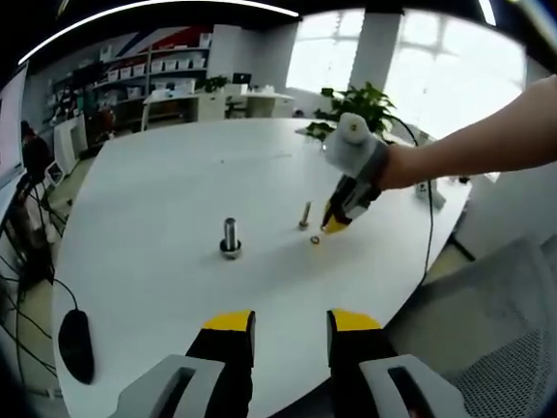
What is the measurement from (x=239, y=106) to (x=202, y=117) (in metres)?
1.80

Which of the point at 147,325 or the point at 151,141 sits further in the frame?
the point at 151,141

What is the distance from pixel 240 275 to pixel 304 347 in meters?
0.14

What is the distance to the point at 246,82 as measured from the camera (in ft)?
10.52

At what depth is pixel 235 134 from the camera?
33.80 inches

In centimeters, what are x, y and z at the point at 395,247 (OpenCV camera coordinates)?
(25.5, 8.2, 39.0)

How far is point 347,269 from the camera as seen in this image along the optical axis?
0.33 meters

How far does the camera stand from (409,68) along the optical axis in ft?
5.70

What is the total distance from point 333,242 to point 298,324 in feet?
0.61

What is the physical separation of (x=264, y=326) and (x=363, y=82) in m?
3.11

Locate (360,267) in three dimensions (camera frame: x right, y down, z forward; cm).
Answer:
(14.6, 10.4, 33.4)

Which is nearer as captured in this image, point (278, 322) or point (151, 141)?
point (278, 322)

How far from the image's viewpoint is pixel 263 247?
0.35 m

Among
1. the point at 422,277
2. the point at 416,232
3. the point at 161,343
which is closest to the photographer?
the point at 161,343

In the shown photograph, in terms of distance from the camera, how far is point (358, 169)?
0.25 metres

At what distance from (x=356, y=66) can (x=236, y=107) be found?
8.803 ft

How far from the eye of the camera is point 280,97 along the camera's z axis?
2.95m

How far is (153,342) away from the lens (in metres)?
0.18

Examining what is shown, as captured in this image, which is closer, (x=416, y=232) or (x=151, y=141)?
(x=416, y=232)

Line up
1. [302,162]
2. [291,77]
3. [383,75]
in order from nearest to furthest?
[302,162] < [383,75] < [291,77]

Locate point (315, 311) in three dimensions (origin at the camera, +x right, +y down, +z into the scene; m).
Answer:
(0.051, 0.143, 0.259)

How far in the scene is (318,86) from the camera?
125.71 inches

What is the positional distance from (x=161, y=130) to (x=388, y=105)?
44.20 inches
